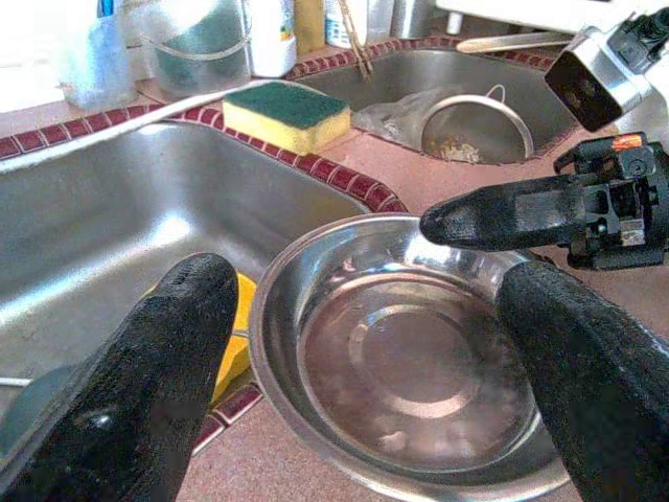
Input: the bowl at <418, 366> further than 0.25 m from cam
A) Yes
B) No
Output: B) No
